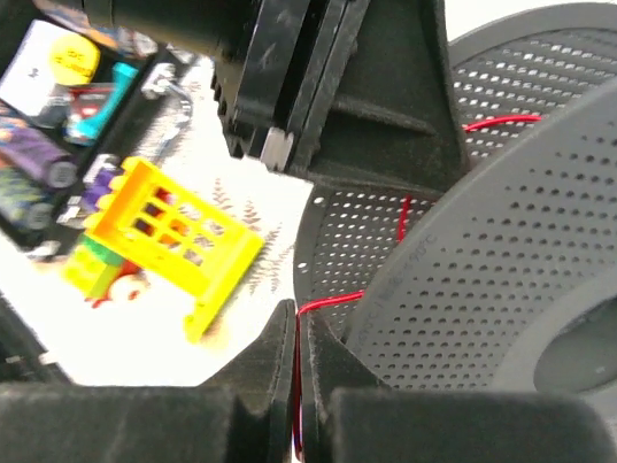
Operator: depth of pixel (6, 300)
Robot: Pixel (6, 300) has a depth from the camera of 444 mm.
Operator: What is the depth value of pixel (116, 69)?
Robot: The z-distance from the camera to pixel (116, 69) is 416 mm.
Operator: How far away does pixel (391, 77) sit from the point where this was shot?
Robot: From the viewpoint of this photo, pixel (391, 77) is 134 mm away.
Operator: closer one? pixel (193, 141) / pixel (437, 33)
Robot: Depth-wise, of pixel (193, 141) and pixel (437, 33), the nearer is pixel (437, 33).
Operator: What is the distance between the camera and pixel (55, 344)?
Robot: The depth of pixel (55, 344) is 407 mm.
